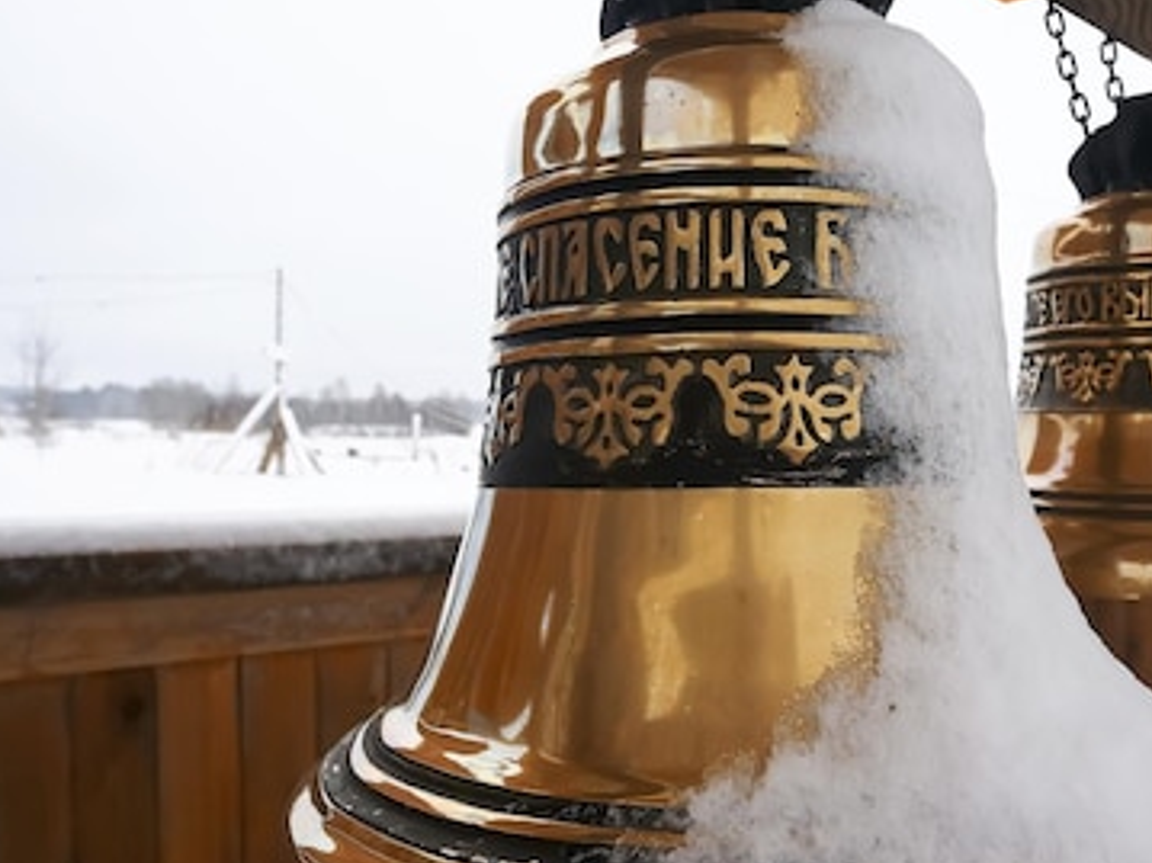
Depth check: which is nearer the camera, the ornamental band on bell at column 681, row 338 or pixel column 168, row 672?

The nearer one is the ornamental band on bell at column 681, row 338.

What's the depth of the golden bell at column 669, row 640 in this frame?

About 0.717 m.

Need depth of pixel column 768, row 755 from the camera.

About 0.676 m.

What's the camera depth reading for pixel column 858, row 290?

0.770 m from the camera.

Say the depth of pixel column 672, row 155.

Estimated at 0.758 m.

